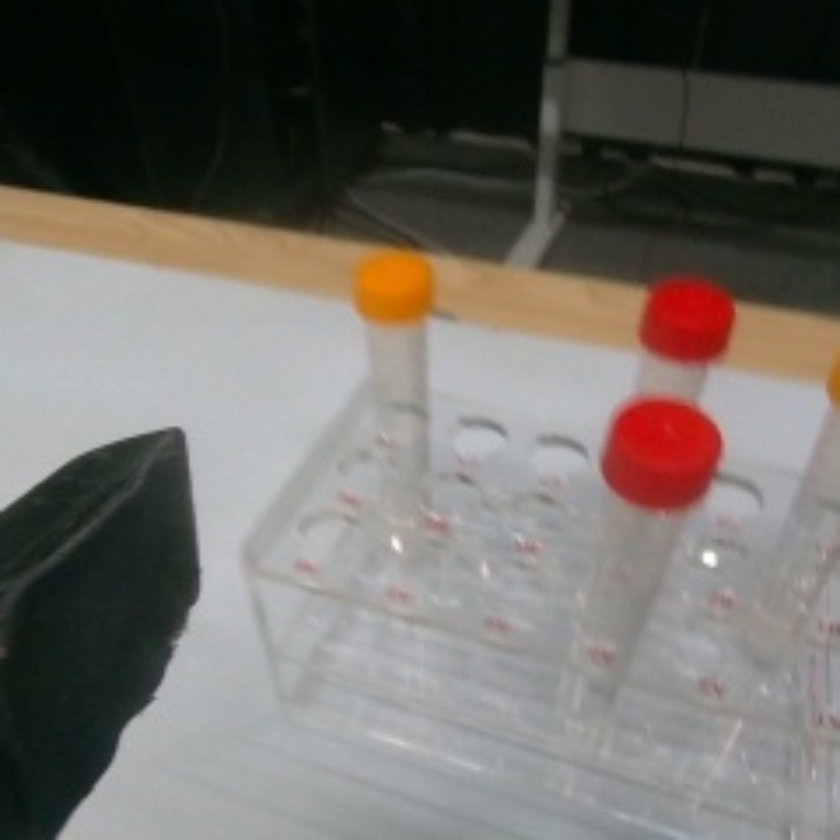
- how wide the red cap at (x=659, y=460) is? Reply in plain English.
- The real-world width of the red cap at (x=659, y=460) is close to 1.8 cm.
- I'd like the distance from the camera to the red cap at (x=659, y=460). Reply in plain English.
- The red cap at (x=659, y=460) appears at a camera distance of 13.4 cm.
